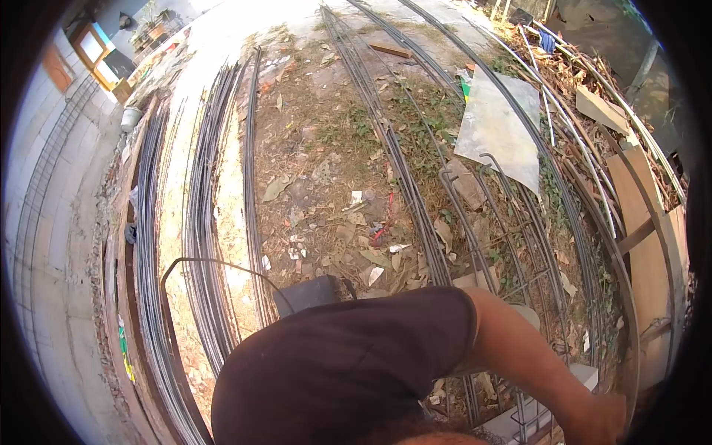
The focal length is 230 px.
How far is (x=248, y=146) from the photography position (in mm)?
1016

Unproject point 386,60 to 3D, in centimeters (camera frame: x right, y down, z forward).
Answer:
(17.9, -90.8, 107.1)

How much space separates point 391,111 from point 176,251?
1.270 meters

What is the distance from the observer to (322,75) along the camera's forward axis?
3.590 ft

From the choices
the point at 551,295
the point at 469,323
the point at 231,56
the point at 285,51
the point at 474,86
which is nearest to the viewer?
the point at 469,323

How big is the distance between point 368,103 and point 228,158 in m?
0.765

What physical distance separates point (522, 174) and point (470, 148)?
0.259 metres

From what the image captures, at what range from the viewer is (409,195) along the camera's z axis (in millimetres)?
823

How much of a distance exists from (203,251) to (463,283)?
1.061 m

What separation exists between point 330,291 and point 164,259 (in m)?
0.983

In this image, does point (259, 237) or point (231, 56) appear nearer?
point (259, 237)

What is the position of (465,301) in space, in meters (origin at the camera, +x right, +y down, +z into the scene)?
(0.128, 0.095, 0.230)

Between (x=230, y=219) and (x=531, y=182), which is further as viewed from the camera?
(x=230, y=219)

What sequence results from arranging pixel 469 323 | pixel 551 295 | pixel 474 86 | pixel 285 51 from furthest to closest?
1. pixel 285 51
2. pixel 474 86
3. pixel 551 295
4. pixel 469 323

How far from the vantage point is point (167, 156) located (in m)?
1.144

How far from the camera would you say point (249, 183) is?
0.943 metres

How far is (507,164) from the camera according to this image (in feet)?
2.545

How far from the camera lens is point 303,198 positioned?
89.6 centimetres

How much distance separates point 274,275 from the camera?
2.736ft

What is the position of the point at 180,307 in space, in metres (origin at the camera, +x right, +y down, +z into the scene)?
(-0.854, 0.433, 0.816)

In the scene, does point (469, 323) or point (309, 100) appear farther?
point (309, 100)

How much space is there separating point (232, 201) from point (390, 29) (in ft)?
5.051

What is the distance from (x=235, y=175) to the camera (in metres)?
1.010
